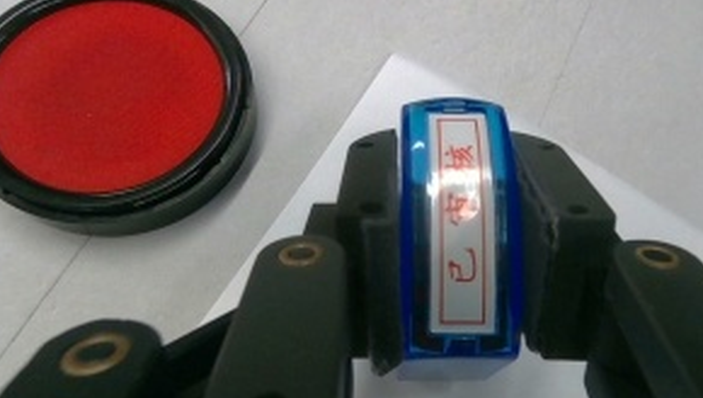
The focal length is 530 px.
<question>Work out how far pixel (670, 229) is from the camera's viewpoint. A rough figure will do. Don't use digits.</question>
<answer>One hundred forty-three millimetres.</answer>
<question>Compute the depth of pixel (352, 20) in camera coordinates. A rough figure will do. Don't use digits.</question>
<answer>One hundred sixty-six millimetres.</answer>
<question>Less than 160 millimetres from the camera: is that where pixel (444, 139) is? Reply YES or NO.</question>
<answer>YES.</answer>
<question>How far does the camera sit from pixel (413, 69)? A rough figure will do. Don't use digits.</question>
<answer>One hundred sixty millimetres.</answer>
<question>distance from camera to pixel (568, 171)? A rough figure will do. Don't use digits.</question>
<answer>Ninety millimetres.</answer>
<question>Work out how far pixel (275, 171) is from the camera's viewpoint. A rough figure will do. Don't use digits.</question>
<answer>One hundred forty-six millimetres.</answer>
<question>What's the depth to pixel (473, 396)? A rough figure will do. Don't use digits.</question>
<answer>One hundred twenty-five millimetres.</answer>
